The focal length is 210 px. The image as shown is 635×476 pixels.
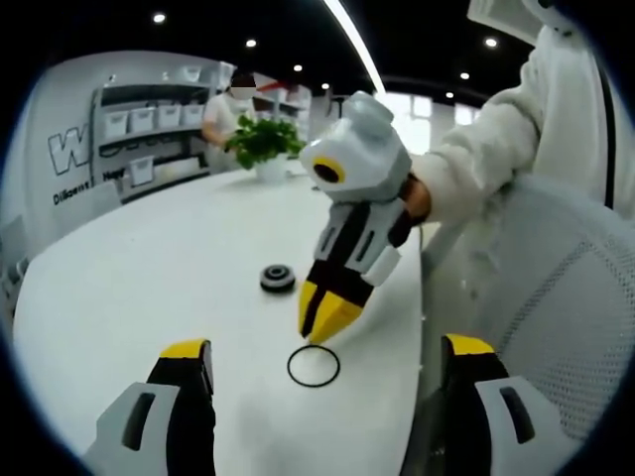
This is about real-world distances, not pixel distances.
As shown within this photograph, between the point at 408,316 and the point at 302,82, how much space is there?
200.88 inches

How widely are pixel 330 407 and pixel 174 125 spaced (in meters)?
2.486

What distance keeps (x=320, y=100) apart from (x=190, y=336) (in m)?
5.504

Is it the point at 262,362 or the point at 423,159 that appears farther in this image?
the point at 423,159

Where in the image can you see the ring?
(313, 385)

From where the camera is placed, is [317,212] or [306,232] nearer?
[306,232]

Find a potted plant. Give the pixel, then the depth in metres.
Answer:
(264,144), 0.763 metres

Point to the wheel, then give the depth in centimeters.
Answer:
[278,279], 23.9 centimeters

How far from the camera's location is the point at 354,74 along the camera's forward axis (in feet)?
12.203

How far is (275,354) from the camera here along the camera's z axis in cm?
16.7

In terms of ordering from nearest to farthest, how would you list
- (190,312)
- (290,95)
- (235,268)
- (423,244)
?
(190,312) → (235,268) → (423,244) → (290,95)

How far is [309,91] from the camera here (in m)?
3.905

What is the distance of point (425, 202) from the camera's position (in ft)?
0.608

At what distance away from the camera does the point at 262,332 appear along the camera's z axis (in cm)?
18.9

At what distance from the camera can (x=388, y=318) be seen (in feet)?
0.692

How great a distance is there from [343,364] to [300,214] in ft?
1.250

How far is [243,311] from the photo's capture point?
212mm

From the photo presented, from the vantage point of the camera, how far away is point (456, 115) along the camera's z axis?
143.03 inches

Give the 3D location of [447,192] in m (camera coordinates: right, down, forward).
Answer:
(0.129, -0.053, 0.189)

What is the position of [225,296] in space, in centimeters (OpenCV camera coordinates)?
(-11.9, 6.3, 23.1)
